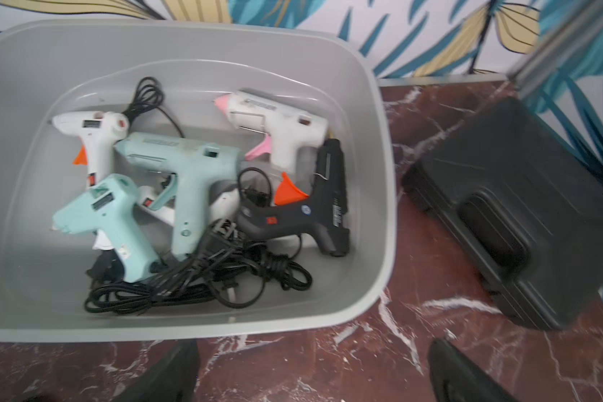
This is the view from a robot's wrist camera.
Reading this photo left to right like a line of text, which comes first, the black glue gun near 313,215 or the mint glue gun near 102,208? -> the mint glue gun
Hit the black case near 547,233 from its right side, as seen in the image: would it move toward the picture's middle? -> yes
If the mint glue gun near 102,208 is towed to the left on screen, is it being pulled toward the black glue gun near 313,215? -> no
